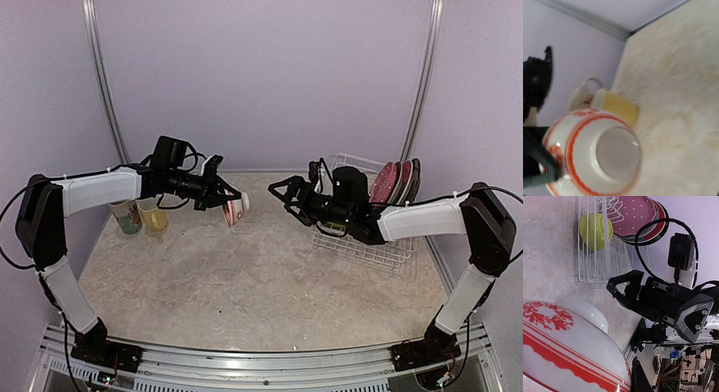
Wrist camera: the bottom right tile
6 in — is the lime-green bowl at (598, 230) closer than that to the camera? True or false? false
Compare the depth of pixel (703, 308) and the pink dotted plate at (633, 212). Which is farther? It's the pink dotted plate at (633, 212).
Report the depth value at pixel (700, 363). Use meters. Its depth is about 0.834 m.
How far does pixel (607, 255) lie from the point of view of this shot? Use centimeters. It's 28.1 cm away.
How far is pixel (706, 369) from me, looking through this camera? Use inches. Depth: 29.0 in.
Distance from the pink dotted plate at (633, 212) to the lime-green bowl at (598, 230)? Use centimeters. That's roughly 19.9 cm.
